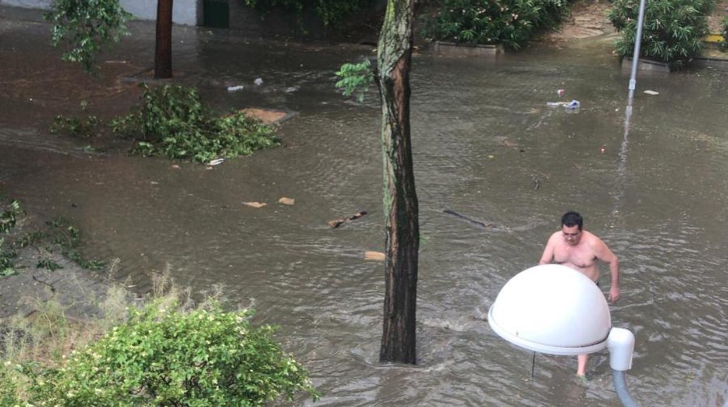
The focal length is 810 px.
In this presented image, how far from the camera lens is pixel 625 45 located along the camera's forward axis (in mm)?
16219

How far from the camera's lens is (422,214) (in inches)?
356

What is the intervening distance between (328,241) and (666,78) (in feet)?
32.5

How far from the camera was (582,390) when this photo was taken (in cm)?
601

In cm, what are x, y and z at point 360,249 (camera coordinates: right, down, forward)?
(-4, 47, 823)

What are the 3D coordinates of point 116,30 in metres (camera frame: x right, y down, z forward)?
(-3.15, -2.21, 10.25)

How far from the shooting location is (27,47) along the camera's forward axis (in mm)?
16906

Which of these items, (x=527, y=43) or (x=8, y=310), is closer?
(x=8, y=310)

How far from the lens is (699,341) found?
6680 mm

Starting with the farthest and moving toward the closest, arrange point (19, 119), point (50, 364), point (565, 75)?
1. point (565, 75)
2. point (19, 119)
3. point (50, 364)

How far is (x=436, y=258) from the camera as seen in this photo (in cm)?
805

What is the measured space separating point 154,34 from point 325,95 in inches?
262

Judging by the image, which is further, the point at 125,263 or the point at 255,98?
the point at 255,98

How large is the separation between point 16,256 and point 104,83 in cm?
736

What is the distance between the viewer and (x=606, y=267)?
795 centimetres

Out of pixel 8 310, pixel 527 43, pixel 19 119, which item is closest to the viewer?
pixel 8 310

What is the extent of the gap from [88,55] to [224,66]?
19.8ft

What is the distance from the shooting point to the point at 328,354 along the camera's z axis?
6.42 m

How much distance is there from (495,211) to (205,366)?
5.73m

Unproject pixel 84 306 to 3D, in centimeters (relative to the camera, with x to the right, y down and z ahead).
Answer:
(-240, 89, 691)

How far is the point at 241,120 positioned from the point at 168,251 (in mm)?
4039

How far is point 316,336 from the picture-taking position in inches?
262

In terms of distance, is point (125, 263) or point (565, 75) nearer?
point (125, 263)
